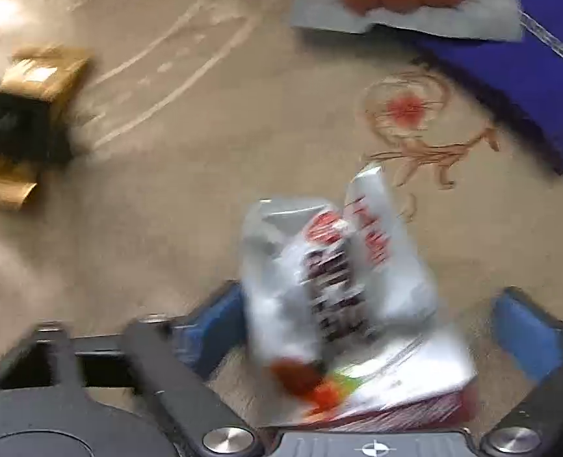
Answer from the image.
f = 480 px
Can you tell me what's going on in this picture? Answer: A gripper with blue pads is positioned around a crumpled silver packet on a beige patterned cloth, with a gold and black object and a purple-blue item farther away.
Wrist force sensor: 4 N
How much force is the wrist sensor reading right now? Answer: 4 N
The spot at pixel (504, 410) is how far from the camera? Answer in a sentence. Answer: The distance between the lens and the spot at pixel (504, 410) is 13.9 centimeters.
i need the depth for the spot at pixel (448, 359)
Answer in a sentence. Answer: From where the picture was taken, the spot at pixel (448, 359) is about 11.5 centimeters away.
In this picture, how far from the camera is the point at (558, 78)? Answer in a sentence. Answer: The distance from the camera to the point at (558, 78) is 15.2 centimeters.
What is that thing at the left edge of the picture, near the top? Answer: It is a blurry gold and black object, possibly a small wrapped packet.
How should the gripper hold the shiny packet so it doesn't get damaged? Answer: Gently, without squeezing hard.
